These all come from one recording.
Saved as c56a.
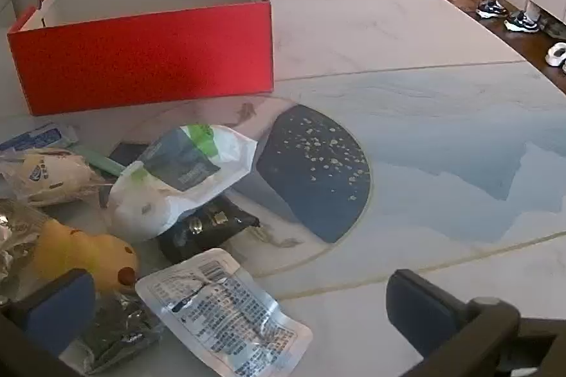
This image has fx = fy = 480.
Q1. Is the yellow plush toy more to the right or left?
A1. Left

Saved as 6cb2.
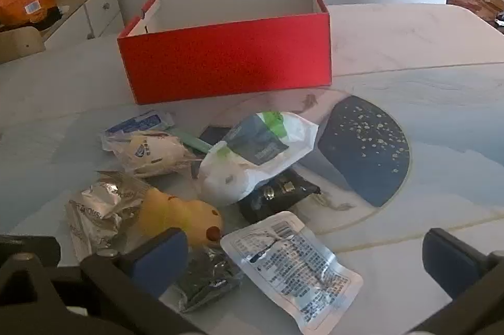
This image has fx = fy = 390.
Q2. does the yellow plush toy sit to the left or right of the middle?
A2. Left

